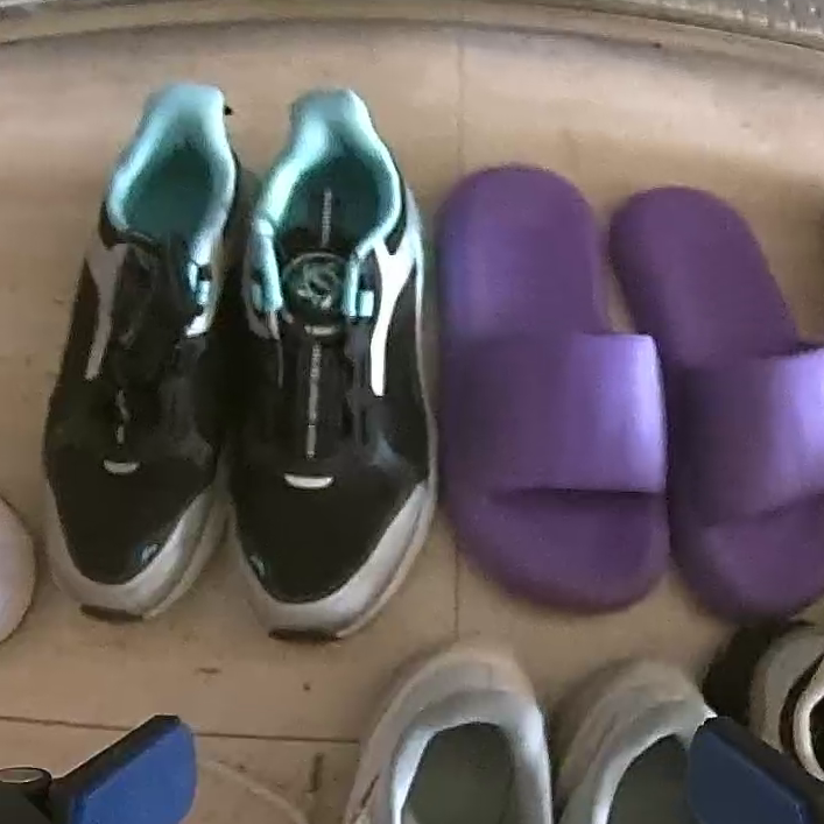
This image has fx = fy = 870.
### Fingers open to 20 centimetres. Is the purple shoe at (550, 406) too wide for them? Yes or no?
no

### Robot gripper fingers open to 20 centimetres: is the black sneaker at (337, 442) too wide to fit between them? Yes or no?
no

### For a robot that picked up the purple shoe, which way would it carry it to reach the black sneaker, left or right in the frame?
left

